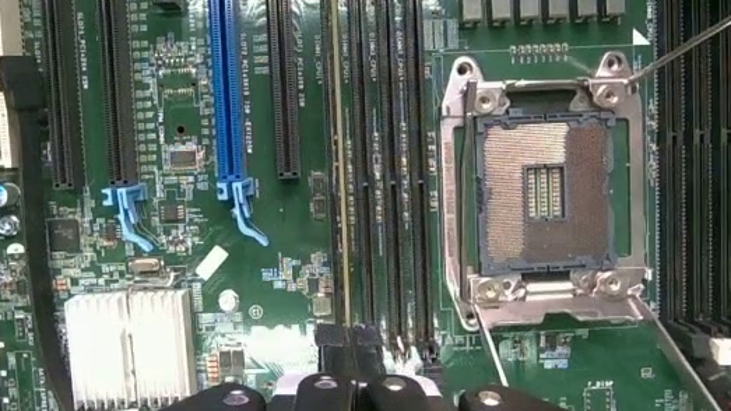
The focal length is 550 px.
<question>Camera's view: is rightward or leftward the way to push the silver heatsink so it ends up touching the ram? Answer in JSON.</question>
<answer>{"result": "rightward"}</answer>
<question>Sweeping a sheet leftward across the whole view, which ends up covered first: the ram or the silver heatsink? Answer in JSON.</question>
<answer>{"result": "the ram"}</answer>
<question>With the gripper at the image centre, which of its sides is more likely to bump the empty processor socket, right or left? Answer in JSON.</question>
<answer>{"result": "right"}</answer>
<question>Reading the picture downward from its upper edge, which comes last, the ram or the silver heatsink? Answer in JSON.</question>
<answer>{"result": "the silver heatsink"}</answer>
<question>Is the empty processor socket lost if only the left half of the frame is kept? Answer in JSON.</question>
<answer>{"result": "yes"}</answer>
